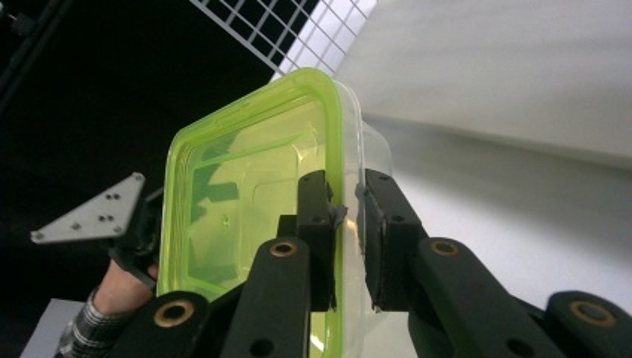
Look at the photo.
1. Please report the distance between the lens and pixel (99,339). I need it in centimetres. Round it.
It's 36 cm away.
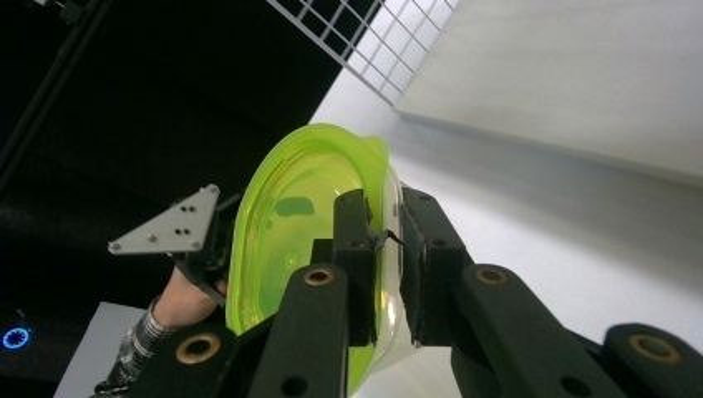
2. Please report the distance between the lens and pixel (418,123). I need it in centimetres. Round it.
It's 35 cm away.
